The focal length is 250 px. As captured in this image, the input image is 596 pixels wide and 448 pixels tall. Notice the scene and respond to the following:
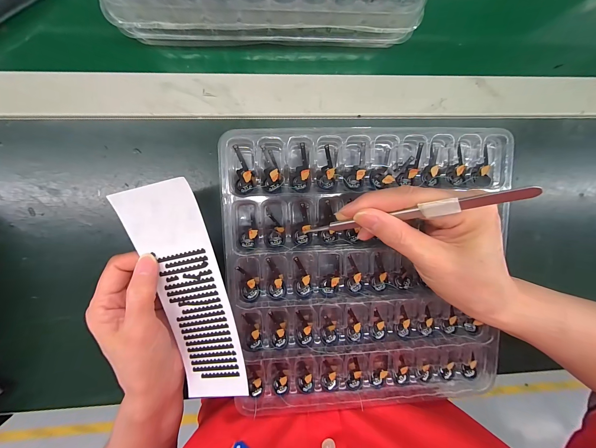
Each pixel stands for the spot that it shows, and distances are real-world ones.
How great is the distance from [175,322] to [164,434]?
12.9 cm

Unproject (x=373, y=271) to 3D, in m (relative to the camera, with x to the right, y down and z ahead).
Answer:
(0.072, 0.045, 0.239)

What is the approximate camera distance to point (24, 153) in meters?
0.240

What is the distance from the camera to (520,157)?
27.9 cm

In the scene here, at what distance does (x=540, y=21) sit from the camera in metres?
0.545

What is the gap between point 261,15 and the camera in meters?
0.204

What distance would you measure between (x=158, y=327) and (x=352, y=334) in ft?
0.566

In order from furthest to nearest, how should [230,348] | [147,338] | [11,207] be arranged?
[11,207], [230,348], [147,338]

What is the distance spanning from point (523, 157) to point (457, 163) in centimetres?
11.7

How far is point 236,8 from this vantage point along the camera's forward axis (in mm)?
198

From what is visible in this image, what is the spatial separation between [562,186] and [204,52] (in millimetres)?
423

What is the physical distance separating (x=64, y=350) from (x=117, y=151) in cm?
23.4

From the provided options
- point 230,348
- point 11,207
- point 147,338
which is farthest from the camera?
point 11,207

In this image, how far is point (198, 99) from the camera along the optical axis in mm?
245

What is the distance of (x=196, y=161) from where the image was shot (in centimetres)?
25.4

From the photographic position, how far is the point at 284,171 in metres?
0.220

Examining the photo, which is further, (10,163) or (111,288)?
(10,163)

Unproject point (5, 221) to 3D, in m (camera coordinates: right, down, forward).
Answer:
(-0.286, -0.002, 0.246)

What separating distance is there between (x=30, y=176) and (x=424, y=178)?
14.78 inches

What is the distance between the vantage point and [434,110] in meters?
0.263

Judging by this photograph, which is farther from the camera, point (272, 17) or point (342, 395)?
point (342, 395)

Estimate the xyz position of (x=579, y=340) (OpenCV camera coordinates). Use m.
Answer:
(0.209, 0.086, 0.186)

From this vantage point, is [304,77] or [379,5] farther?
[304,77]
